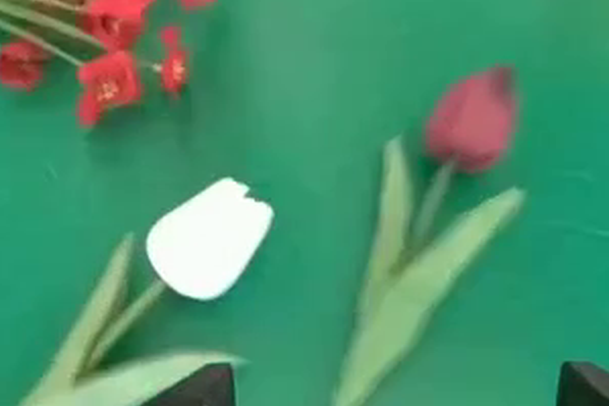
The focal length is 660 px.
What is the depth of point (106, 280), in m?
0.25
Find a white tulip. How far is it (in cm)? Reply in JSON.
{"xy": [210, 237], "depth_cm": 24.9}
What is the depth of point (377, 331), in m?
0.24
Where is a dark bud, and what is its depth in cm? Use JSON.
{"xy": [471, 119], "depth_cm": 27.1}
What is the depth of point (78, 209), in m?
0.28
